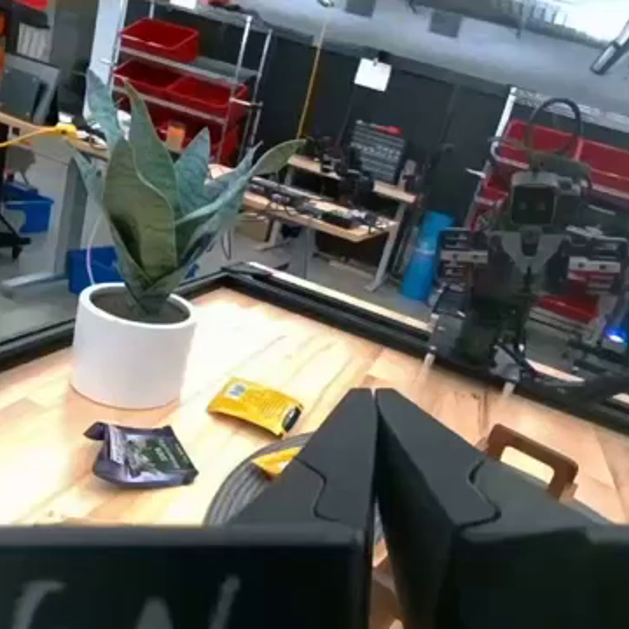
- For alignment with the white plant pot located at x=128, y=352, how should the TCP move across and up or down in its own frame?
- Move 16 cm to the left and 12 cm down.
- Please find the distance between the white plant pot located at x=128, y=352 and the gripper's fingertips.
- 36 cm away.
